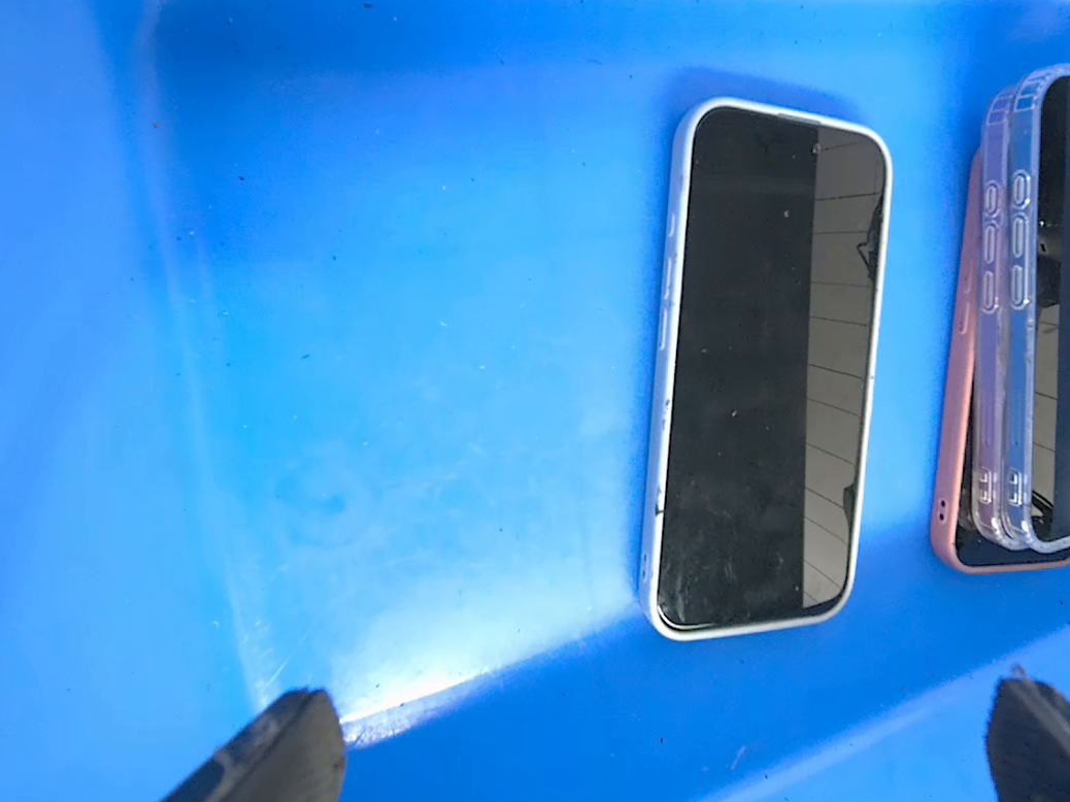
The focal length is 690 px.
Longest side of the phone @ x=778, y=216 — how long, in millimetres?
156 millimetres

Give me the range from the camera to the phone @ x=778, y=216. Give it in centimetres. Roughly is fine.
22 centimetres

